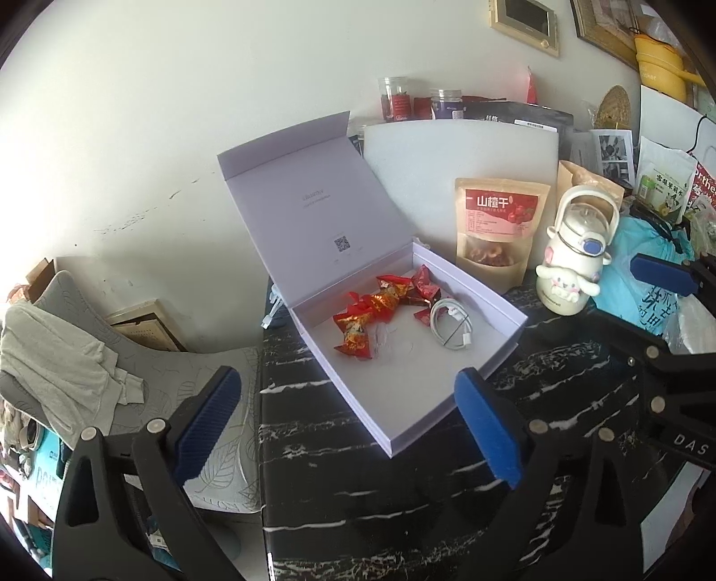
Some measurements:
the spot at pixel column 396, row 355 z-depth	34.6 cm
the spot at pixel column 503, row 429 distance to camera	6.7 cm
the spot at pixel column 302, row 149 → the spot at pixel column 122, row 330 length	87.3 cm
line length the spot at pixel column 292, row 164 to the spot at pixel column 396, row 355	32.7 cm
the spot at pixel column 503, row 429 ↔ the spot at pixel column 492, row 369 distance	26.9 cm
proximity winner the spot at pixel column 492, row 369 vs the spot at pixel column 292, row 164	the spot at pixel column 492, row 369
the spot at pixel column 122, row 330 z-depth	71.9 cm
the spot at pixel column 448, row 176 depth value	37.6 cm
